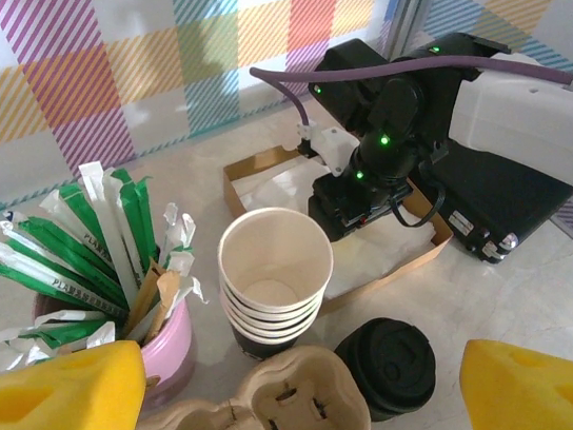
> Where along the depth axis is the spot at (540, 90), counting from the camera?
Approximately 25.3 centimeters.
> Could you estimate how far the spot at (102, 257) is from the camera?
33.7 centimeters or so.
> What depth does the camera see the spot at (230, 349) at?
The spot at (230, 349) sits about 44.6 centimeters away.
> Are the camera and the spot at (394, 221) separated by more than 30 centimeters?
Yes
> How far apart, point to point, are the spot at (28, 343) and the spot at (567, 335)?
Just about 55.6 centimeters.
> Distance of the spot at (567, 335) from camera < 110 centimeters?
Yes
